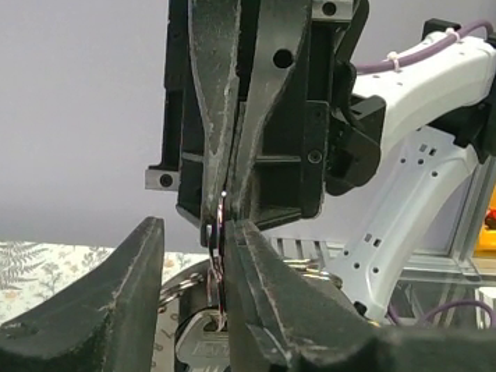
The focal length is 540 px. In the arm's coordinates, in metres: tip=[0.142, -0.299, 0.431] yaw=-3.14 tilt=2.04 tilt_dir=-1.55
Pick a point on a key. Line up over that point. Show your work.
Key: pixel (202, 347)
Spot straight below the gripper: (188, 271)
Gap right in the picture ≈ 0.004 m
Gap up in the picture ≈ -0.017 m
Picture right, in the arm's axes = (cos(yaw), sin(yaw)) = (cos(-3.14), sin(-3.14)) = (-1.000, -0.002)
Picture up, in the arm's axes = (-sin(yaw), cos(yaw)) = (0.002, -1.000)
Move = gap right * picture right + gap up * picture up = 0.004 * (-1.000, -0.002) + (-0.017) * (0.002, -1.000) = (-0.004, 0.017) m
Goal = tip + move = (0.142, -0.299) + (-0.004, 0.017) = (0.138, -0.282) m
Length of the move = sqrt((-0.004)^2 + 0.017^2) = 0.017 m
Lined up before moving (within 0.02 m)? 0.017 < 0.02, so yes
